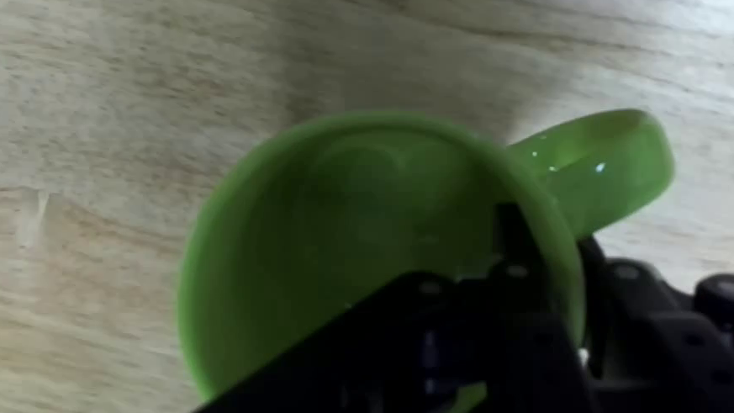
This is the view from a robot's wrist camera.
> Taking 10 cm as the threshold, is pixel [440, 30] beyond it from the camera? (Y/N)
Y
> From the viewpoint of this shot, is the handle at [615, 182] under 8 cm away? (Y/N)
N
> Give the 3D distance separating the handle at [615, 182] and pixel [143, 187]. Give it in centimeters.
about 18 cm
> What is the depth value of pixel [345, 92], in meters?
about 0.23 m
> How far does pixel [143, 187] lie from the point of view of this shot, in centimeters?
about 26 cm
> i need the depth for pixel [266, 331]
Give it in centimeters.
about 19 cm
